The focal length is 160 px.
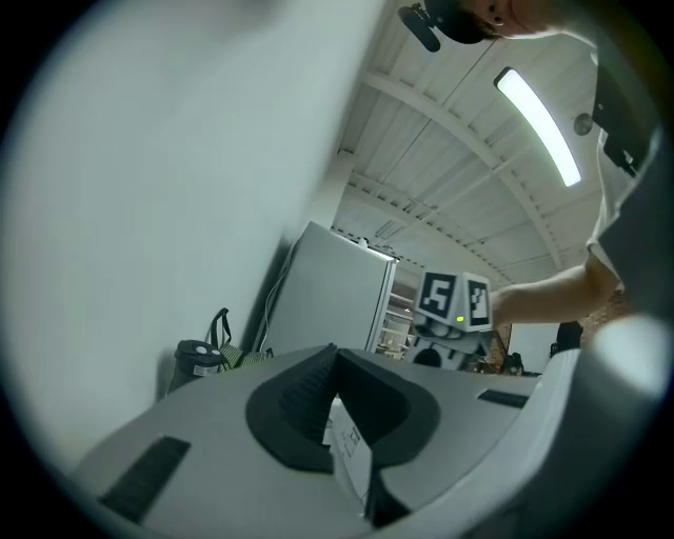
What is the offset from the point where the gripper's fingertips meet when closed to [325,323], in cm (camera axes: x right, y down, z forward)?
(-5.2, 23.5, 63.0)

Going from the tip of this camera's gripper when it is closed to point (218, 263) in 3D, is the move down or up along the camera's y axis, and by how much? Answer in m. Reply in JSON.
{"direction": "up", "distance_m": 0.055}

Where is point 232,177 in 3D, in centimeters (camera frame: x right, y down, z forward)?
(-20.2, -17.2, 25.7)

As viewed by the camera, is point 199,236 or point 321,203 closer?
point 199,236

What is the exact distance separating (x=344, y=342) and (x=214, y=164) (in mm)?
831

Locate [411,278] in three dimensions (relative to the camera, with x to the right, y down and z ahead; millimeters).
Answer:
(2377, 440, 4660)

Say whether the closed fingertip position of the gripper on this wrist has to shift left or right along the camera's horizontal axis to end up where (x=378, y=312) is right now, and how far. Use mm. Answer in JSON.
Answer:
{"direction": "right", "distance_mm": 232}

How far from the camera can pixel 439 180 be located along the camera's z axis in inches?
67.97

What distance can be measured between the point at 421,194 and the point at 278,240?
7.347 feet

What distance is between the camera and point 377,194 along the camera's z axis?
2.426 metres

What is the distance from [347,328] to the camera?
77.2 cm

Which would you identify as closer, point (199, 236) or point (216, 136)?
point (216, 136)

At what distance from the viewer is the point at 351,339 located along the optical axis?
770mm

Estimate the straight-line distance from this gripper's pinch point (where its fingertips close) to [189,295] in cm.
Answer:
31.9

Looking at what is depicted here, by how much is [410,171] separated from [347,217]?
5.775ft

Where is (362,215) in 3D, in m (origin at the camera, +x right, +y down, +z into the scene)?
(0.562, -1.000, 3.114)

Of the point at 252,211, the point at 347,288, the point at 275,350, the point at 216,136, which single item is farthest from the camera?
the point at 347,288

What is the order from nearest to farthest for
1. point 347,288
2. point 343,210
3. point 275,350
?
point 275,350 → point 347,288 → point 343,210

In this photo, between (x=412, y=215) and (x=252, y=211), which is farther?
(x=412, y=215)

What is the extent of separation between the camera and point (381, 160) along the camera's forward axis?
5.883 ft

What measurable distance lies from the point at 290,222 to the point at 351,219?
8.868 ft

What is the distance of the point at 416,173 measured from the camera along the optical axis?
177.6 cm

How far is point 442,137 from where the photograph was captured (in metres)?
1.193

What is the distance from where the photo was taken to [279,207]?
0.612m

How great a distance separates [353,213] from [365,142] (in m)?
1.594

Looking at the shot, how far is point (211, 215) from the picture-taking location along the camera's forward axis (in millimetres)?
243

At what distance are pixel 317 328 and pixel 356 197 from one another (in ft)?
7.401
